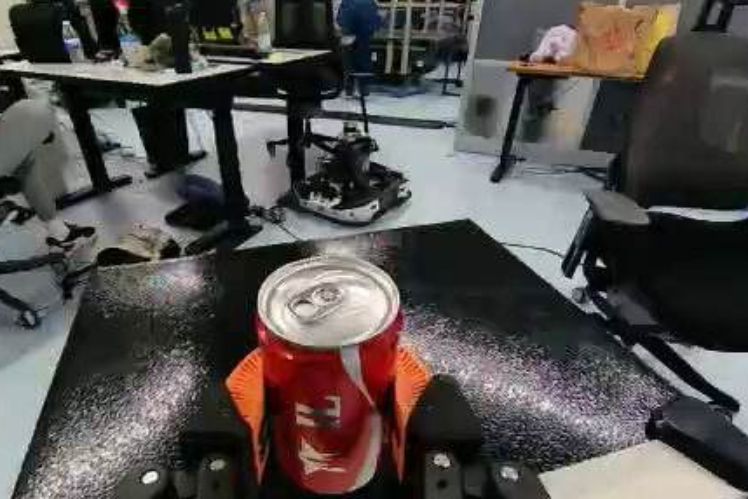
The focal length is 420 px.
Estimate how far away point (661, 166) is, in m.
1.172
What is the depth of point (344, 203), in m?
2.352
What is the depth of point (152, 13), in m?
1.832
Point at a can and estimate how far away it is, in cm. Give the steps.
Position in the image: (326, 309)
Edge pixels: (264, 374), (393, 374)
Span in the image = 393 − 264 = 129 px
Physical span ≈ 5.2 cm
Depth = focal length × physical span / span in the image = 420 × 5.2 / 129 = 16.9 cm
